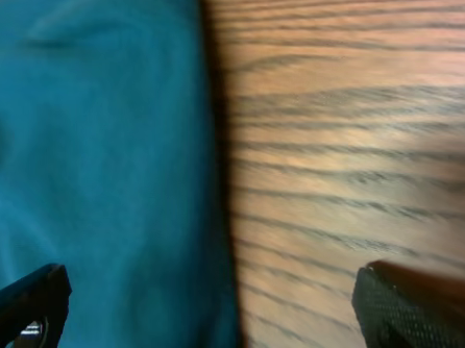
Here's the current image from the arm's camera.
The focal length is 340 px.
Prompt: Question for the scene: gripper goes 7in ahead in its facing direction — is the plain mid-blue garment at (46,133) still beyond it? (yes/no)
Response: No.

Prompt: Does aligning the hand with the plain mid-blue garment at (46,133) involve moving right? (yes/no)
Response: No.

